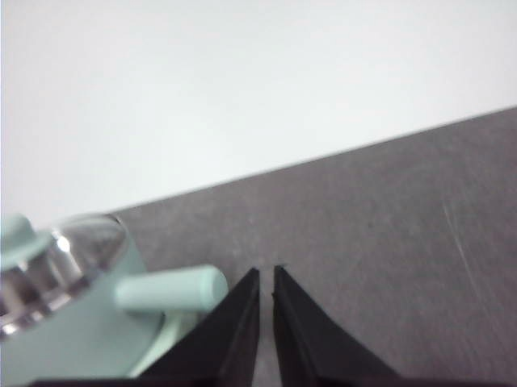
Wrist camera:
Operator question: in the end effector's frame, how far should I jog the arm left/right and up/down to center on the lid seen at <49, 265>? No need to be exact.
Go 18 centimeters left and 9 centimeters down.
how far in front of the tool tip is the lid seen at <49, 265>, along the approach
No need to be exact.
The lid seen at <49, 265> is 16 centimeters ahead.
